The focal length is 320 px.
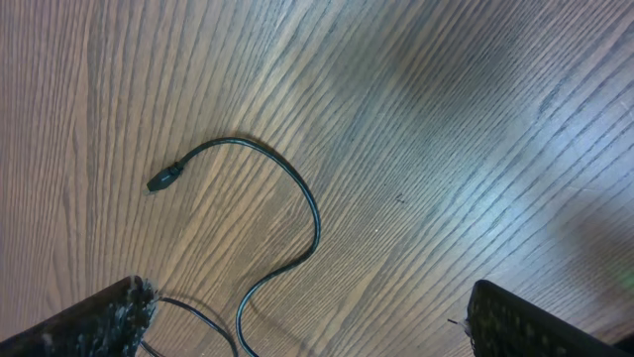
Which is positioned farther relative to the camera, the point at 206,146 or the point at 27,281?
the point at 27,281

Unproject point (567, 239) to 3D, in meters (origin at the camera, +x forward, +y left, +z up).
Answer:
(0.239, -0.190, -0.047)

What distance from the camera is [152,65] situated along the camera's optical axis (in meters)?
0.238

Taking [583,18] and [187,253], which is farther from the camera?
[187,253]

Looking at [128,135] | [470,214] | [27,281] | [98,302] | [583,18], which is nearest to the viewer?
[98,302]

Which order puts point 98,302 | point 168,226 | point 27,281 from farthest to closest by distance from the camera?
point 27,281 → point 168,226 → point 98,302

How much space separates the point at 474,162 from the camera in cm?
22.6

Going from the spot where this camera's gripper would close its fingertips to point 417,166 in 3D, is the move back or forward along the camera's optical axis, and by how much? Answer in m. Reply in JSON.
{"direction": "forward", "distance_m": 0.140}

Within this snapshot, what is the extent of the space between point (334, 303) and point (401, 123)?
0.190 meters

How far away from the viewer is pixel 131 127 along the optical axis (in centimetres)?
26.6

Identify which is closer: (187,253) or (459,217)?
(459,217)

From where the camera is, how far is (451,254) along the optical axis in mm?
264

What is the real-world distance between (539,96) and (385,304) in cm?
21.3

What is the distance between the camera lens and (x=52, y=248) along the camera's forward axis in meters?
0.356

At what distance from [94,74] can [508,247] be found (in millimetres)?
353

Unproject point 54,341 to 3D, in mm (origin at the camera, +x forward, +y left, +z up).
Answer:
(61, 50, -32)

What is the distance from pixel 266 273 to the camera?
31.2cm

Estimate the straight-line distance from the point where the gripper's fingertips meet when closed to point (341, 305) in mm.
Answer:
238

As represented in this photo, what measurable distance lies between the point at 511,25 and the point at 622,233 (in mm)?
174

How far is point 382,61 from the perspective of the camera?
208mm

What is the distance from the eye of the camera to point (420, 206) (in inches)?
9.82

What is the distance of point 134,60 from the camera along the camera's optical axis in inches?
9.38

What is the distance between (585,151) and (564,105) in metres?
0.037

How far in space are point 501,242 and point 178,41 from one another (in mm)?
285

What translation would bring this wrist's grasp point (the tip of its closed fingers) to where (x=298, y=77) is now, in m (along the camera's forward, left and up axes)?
(0.127, 0.011, 0.104)

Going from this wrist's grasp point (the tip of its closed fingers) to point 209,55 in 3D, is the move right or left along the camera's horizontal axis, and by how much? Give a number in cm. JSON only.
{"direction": "left", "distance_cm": 7.4}

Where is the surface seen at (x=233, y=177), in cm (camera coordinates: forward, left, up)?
(26.9, 6.8, 0.0)
